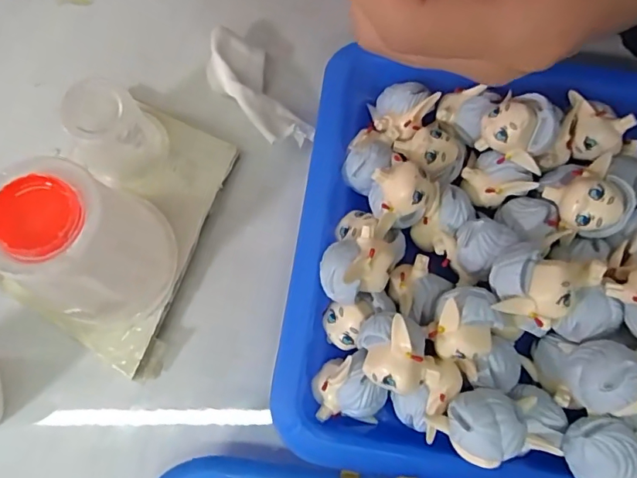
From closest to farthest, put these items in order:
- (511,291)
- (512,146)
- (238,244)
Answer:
(511,291) < (512,146) < (238,244)

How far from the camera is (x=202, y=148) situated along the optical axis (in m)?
0.217

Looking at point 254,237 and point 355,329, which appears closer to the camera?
point 355,329

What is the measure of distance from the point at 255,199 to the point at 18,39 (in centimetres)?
14.9

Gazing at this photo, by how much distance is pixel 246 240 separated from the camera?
0.216 m

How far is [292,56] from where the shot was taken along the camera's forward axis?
245mm

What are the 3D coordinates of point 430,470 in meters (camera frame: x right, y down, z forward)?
(0.039, 0.081, 0.173)

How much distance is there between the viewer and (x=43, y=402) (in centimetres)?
19.3

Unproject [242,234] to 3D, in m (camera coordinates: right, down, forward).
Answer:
(-0.034, -0.002, 0.217)

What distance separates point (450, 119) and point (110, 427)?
7.52 inches

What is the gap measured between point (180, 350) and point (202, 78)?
13.0 cm

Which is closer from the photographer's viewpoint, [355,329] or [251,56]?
[355,329]

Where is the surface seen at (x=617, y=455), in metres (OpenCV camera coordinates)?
(0.096, 0.070, 0.162)

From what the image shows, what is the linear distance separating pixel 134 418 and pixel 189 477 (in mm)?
43

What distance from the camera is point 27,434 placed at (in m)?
0.190

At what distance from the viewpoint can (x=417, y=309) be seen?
0.186 meters

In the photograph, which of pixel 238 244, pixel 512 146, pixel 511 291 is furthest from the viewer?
pixel 238 244

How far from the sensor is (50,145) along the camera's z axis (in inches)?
8.78

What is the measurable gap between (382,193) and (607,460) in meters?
0.115

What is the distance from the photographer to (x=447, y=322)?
6.60 inches

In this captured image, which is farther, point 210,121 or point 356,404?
point 210,121

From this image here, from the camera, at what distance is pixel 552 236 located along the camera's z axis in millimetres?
193

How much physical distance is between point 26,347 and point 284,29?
0.192m
